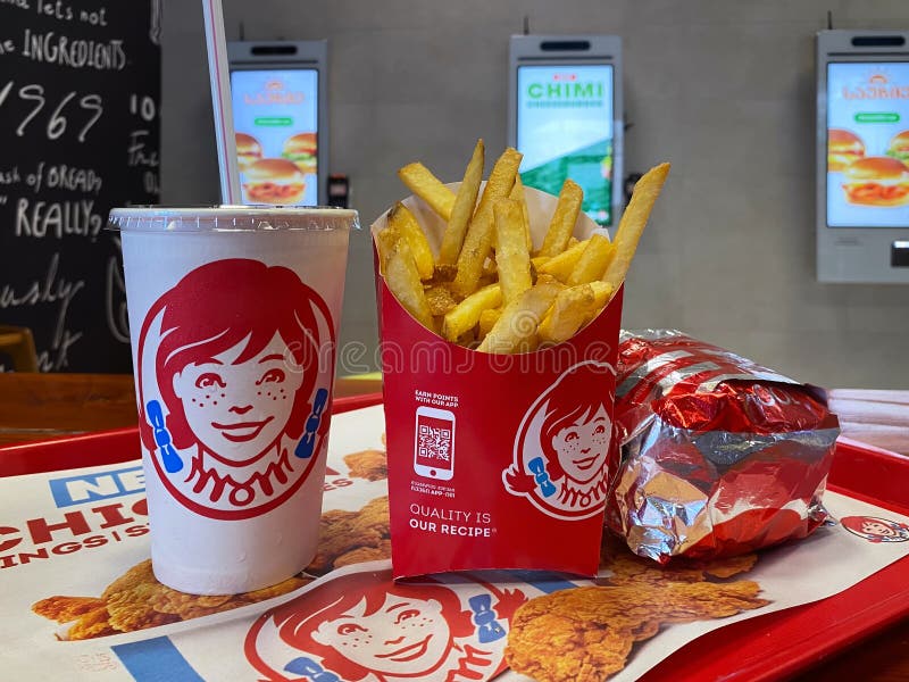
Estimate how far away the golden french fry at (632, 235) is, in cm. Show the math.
Edge pixels: (666, 162), (612, 289)
Real size: about 5.4 cm
Size in the image = sqrt((666 - 612)^2 + (289 - 162)^2) = 138 px
Focal length: about 720 px
Depth = focal length * real size / size in the image = 720 * 5.4 / 138 = 28.2 cm
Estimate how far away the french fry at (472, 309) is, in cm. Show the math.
Edge pixels: (443, 334), (500, 288)
Real size: about 2.7 cm
Size in the image = sqrt((500 - 443)^2 + (334 - 288)^2) = 73 px
Depth = focal length * real size / size in the image = 720 * 2.7 / 73 = 26.6 cm
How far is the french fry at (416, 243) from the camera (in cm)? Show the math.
Edge pixels: (390, 209), (434, 271)
Real size: about 3.1 cm
Size in the image = sqrt((434 - 390)^2 + (271 - 209)^2) = 76 px
Depth = focal length * real size / size in the image = 720 * 3.1 / 76 = 29.4 cm
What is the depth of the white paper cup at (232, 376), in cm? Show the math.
Edge pixels: (222, 205), (222, 596)
Real size: about 14.4 cm
Size in the image = 596 - 205 = 391 px
Depth = focal length * real size / size in the image = 720 * 14.4 / 391 = 26.5 cm
